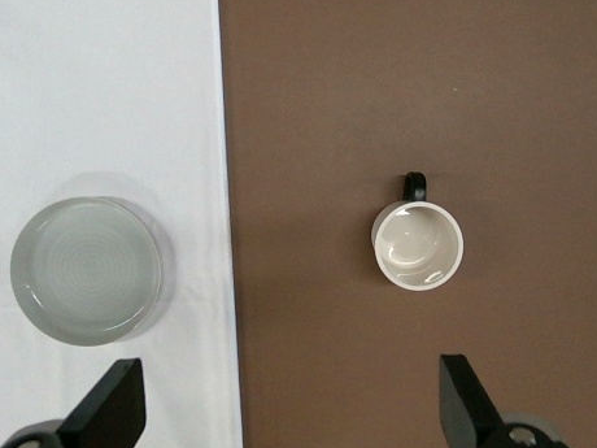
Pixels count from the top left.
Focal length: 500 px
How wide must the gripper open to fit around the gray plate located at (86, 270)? Close to 18.6 centimetres.
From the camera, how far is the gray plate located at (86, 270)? Approximately 62.2 centimetres.
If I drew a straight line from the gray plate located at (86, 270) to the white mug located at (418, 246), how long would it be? Estimated: 41.2 centimetres.
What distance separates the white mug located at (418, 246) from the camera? The camera is 61.5 centimetres from the white mug located at (418, 246).
